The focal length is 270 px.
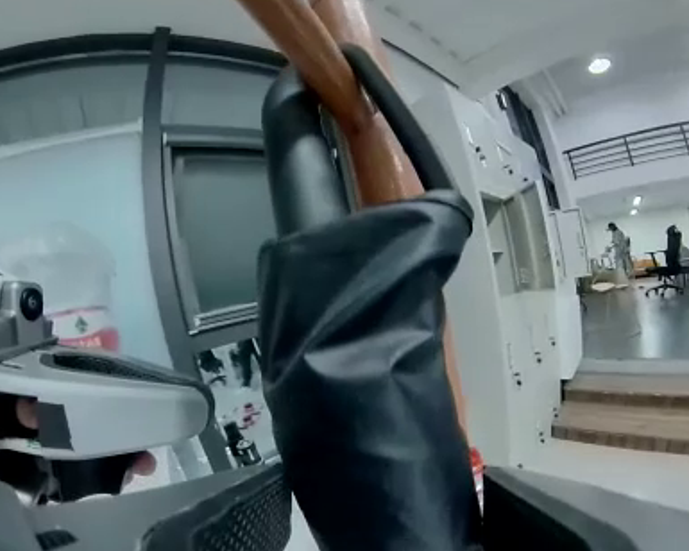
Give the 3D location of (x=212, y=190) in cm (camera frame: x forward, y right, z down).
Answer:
(119.7, -59.7, -39.7)

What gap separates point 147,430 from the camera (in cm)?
9.1

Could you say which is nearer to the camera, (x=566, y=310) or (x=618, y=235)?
(x=566, y=310)

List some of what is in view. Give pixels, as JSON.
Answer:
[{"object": "umbrella", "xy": [357, 383]}]

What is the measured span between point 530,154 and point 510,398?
66.57 inches

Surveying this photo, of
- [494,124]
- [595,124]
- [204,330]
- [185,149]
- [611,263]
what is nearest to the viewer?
[204,330]

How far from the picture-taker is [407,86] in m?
1.663

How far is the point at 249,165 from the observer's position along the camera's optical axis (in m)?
1.308

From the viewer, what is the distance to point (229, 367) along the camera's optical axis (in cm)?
115.5

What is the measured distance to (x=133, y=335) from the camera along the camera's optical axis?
85.8 cm

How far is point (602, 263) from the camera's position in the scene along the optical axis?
4.470m

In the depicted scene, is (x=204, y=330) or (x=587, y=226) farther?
(x=587, y=226)

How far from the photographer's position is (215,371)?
1.075 m

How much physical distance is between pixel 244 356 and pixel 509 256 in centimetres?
131.3

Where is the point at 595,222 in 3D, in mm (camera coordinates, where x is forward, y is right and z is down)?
(4871, 5735, -1559)

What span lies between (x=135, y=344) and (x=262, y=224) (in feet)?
2.554

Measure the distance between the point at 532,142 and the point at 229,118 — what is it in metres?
5.884

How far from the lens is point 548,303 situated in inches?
50.28
